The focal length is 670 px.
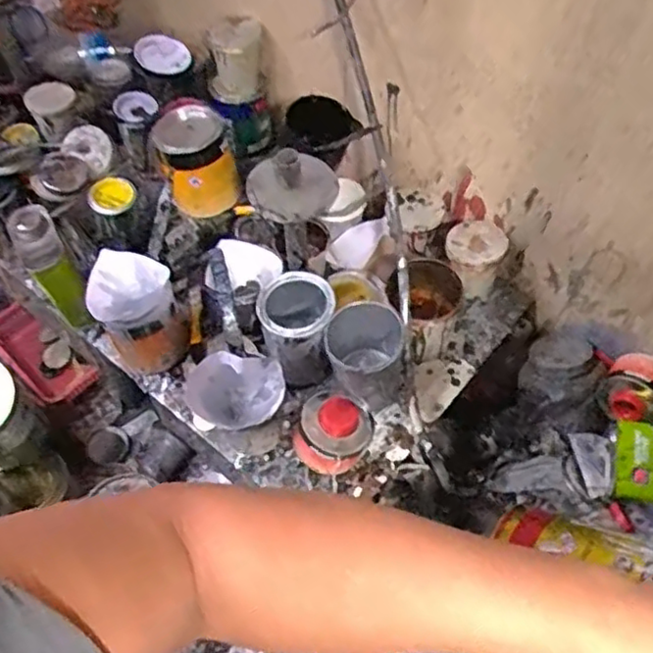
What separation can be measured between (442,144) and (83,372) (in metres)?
1.018

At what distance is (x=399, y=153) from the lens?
110.6cm

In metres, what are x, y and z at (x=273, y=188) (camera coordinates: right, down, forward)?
(-0.066, -0.171, 0.835)

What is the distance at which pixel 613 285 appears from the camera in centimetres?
98.5

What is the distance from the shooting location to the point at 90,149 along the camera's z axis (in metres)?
1.177

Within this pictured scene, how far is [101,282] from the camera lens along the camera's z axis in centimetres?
93.9

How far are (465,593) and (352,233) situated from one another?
0.829m

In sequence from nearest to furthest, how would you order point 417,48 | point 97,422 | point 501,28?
point 501,28, point 417,48, point 97,422

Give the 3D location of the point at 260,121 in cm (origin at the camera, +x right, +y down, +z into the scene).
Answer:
(-11.7, -36.4, 119.3)

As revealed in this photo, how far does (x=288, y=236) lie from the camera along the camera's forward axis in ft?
2.991

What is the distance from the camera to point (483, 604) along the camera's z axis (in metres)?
0.338

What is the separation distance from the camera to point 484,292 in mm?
1097

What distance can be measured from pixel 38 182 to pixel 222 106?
0.318 meters

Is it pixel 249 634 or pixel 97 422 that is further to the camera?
pixel 97 422

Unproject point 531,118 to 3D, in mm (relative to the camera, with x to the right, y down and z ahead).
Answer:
(273, -277, 895)

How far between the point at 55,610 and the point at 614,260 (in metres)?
0.891

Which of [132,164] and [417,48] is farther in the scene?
[132,164]

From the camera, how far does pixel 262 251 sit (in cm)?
103.8

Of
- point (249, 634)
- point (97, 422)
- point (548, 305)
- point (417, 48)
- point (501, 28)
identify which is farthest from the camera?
point (97, 422)

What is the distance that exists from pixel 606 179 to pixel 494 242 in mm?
188

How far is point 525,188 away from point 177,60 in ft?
2.048

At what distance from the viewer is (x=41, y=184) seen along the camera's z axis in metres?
1.057

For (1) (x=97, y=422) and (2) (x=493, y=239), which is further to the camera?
(1) (x=97, y=422)
